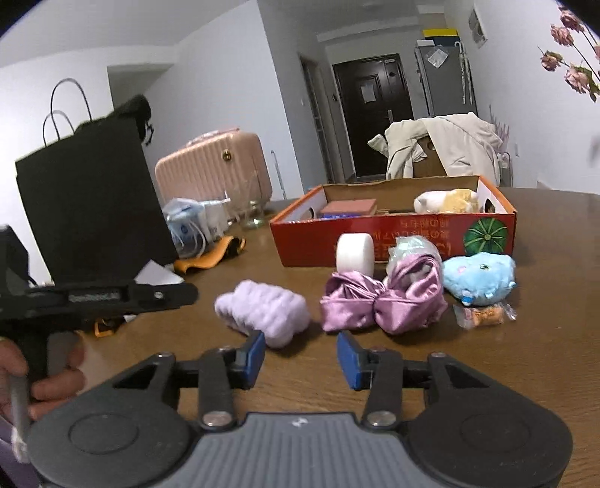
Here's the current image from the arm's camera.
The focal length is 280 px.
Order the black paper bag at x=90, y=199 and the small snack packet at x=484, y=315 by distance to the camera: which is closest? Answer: the small snack packet
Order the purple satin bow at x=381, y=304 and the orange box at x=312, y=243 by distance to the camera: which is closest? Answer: the purple satin bow
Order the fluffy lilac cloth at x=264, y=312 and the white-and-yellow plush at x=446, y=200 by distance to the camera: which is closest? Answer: the fluffy lilac cloth
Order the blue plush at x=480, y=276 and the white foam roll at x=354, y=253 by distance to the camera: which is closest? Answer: the blue plush
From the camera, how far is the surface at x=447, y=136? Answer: about 958 millimeters
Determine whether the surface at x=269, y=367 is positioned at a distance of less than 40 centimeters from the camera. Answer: yes
